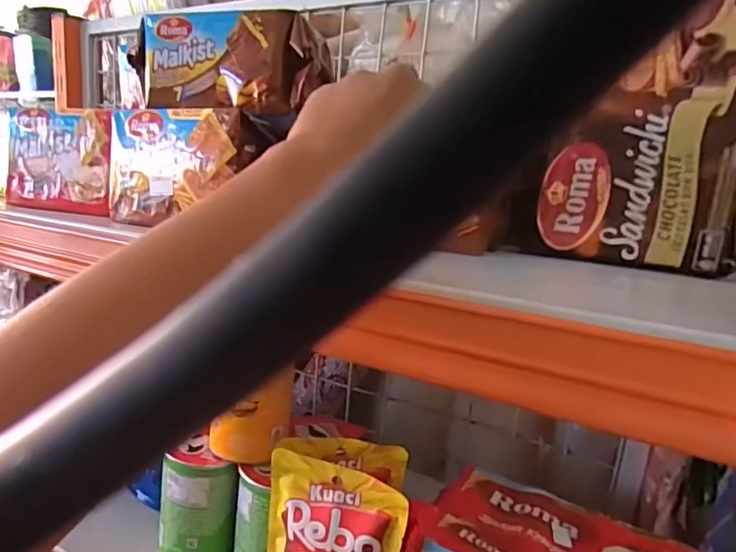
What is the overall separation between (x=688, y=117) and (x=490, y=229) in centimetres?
12.2

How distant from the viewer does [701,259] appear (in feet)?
1.079

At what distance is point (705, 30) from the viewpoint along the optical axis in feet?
1.135

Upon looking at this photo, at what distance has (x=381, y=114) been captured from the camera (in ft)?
0.829

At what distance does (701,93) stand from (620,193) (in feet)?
0.217

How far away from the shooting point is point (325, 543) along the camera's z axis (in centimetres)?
36.3

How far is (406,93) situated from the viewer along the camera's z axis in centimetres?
26.6

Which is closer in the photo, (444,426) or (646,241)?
(646,241)

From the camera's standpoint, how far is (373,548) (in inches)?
14.00

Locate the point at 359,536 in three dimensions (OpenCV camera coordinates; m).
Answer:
(-0.007, 0.169, 0.357)

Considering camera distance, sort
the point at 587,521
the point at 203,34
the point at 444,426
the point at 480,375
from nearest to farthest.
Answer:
the point at 480,375 < the point at 203,34 < the point at 587,521 < the point at 444,426

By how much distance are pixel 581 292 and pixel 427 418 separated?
14.92 inches

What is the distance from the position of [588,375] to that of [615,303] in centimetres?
15.5

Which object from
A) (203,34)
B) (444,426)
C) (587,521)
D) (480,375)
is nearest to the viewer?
(480,375)

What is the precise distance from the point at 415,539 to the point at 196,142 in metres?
0.296

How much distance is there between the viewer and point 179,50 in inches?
13.58

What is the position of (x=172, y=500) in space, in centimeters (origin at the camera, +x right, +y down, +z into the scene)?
(-16.0, 18.4, 42.9)

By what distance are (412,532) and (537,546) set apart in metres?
0.095

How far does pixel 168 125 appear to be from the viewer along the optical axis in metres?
0.340

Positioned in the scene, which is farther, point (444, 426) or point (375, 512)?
point (444, 426)

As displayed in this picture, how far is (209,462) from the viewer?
0.438 meters

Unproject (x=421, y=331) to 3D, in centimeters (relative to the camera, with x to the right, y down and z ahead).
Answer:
(2.0, 2.2, 22.5)

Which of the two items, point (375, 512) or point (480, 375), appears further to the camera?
point (375, 512)
